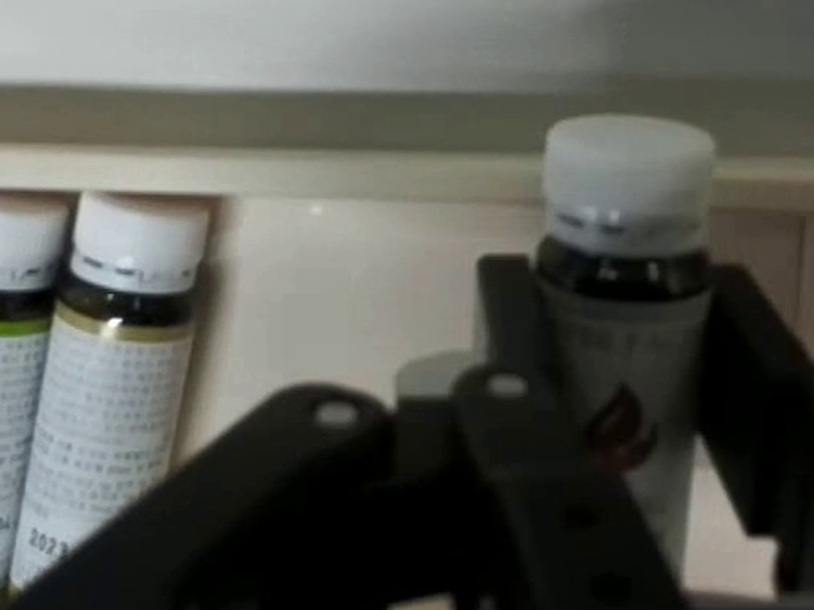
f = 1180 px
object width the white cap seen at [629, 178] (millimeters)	22
